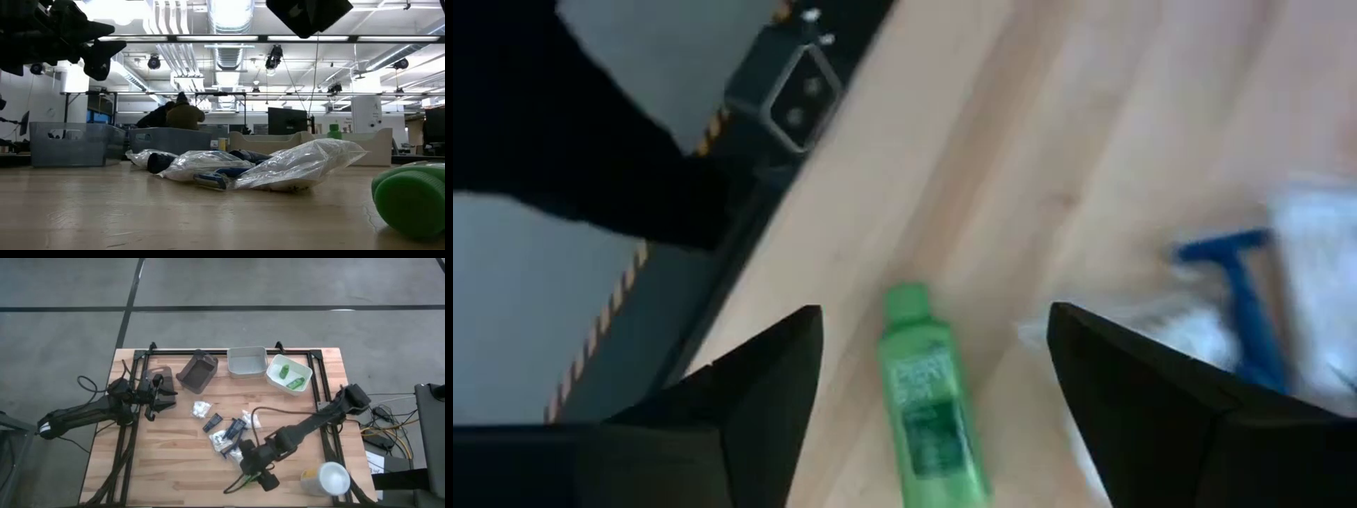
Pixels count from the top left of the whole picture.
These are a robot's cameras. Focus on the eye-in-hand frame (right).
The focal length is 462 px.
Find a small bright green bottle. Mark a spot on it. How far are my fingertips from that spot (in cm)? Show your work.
Where the fingertips would meet: pixel (947, 330), depth ≈ 10.9 cm
Small bright green bottle: pixel (926, 416), depth ≈ 19.3 cm
Ahead = object depth − fingertip depth = 19.3 − 10.9 = 8.4 cm
Right of the fingertips ≈ 0.0 cm
Down from the fingertips ≈ 5.1 cm
Total distance = √(ahead² + right² + down²) = √(8.4² + 0.0² + 5.1²) = 9.8 cm
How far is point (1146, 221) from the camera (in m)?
0.219
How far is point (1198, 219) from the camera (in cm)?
21.5
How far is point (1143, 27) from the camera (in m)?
0.238
